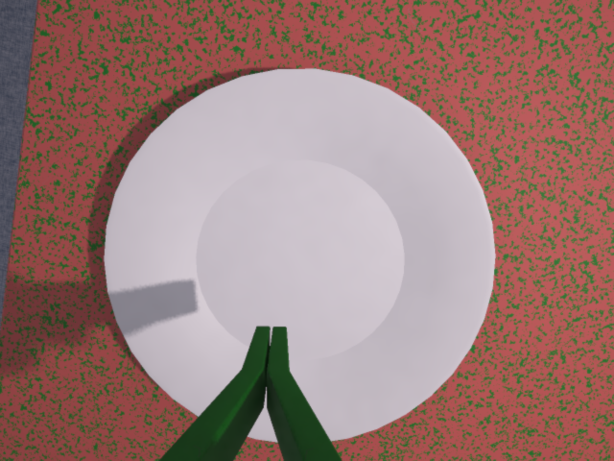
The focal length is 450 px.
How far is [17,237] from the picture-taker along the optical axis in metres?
0.240

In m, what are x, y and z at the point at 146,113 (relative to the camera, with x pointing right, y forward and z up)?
(-0.081, 0.226, 0.059)

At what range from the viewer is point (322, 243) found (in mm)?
237

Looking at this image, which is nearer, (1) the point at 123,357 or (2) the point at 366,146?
(2) the point at 366,146

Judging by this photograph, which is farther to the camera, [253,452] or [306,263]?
[253,452]

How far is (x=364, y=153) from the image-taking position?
222 mm

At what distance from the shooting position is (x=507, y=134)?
22.9cm

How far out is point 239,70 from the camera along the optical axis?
22.2 centimetres

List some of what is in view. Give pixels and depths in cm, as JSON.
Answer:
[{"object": "plate", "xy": [301, 246], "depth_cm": 23.7}]

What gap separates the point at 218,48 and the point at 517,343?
225mm

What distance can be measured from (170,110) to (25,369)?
0.556ft

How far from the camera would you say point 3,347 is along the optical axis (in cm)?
25.4

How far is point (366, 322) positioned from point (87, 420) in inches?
6.80

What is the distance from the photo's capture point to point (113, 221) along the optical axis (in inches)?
8.62

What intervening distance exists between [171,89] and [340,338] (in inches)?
6.18

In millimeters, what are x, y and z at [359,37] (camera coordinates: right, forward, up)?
(25, 219, 93)

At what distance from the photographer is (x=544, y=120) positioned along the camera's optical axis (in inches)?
8.94

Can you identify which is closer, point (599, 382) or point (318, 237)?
point (318, 237)
